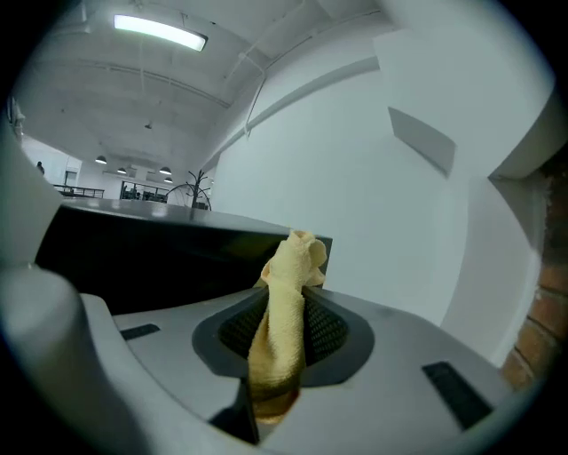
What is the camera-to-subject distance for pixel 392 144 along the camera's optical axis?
367 millimetres

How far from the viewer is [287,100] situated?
0.84 m

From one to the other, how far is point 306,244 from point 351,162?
51.9 cm

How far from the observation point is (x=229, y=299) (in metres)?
0.08

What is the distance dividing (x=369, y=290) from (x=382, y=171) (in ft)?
1.34

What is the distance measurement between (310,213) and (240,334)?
0.55m

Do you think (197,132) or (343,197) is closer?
(343,197)

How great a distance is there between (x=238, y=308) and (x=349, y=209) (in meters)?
0.49

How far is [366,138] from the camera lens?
437 millimetres

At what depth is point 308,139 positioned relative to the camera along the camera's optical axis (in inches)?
26.11

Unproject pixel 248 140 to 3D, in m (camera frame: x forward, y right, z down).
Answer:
(1.275, -0.399, -0.881)

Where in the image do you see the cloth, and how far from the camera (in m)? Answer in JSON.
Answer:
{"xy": [286, 301], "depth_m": 0.087}

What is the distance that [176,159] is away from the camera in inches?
133.60

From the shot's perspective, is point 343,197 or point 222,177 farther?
point 222,177

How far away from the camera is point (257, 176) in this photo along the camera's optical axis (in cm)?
97.7

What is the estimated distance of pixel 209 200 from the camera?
197.4cm

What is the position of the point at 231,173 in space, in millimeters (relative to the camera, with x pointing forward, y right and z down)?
(1432, -625, -570)

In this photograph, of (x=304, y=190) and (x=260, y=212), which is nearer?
(x=304, y=190)
